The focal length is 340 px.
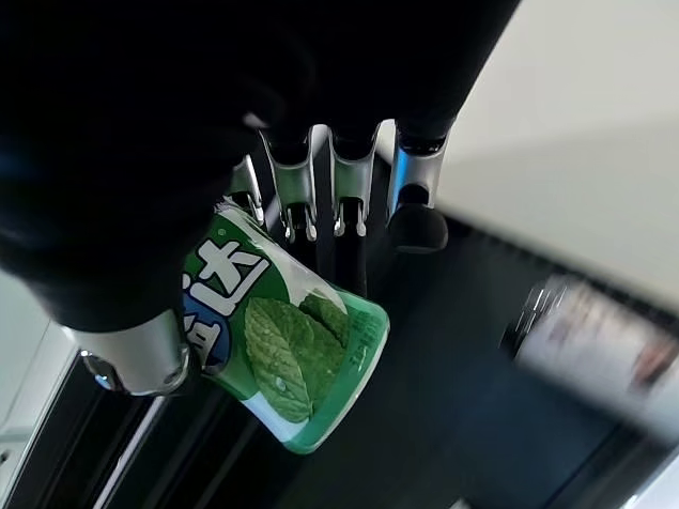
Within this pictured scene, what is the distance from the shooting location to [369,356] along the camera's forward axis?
9.5cm

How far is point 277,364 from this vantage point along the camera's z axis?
9.2cm

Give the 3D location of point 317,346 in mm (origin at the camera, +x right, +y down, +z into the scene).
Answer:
(-6, 26, 94)

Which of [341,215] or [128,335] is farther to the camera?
[341,215]

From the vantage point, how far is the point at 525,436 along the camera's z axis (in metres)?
0.41

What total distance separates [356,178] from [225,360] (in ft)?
0.26

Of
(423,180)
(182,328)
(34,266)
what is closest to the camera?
(34,266)

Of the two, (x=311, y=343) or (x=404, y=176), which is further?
(x=404, y=176)

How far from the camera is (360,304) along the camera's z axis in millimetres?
103

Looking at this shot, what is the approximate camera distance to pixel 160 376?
0.08 meters

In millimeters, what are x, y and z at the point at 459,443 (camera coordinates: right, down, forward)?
(152, 241, 427)

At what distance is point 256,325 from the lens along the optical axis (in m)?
0.09

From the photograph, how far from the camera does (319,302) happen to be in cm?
9.8

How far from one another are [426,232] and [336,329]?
0.168 feet

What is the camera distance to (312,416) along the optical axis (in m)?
0.09

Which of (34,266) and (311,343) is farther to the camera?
(311,343)

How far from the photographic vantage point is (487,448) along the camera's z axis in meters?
0.42

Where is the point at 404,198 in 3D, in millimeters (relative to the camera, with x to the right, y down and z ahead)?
(25, -22, 132)

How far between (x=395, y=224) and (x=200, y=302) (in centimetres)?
7.6

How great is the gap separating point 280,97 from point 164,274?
0.04m

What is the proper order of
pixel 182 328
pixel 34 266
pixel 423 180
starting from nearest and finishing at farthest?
1. pixel 34 266
2. pixel 182 328
3. pixel 423 180

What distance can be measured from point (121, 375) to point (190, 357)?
0.055 ft

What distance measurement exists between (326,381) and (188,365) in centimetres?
3.8
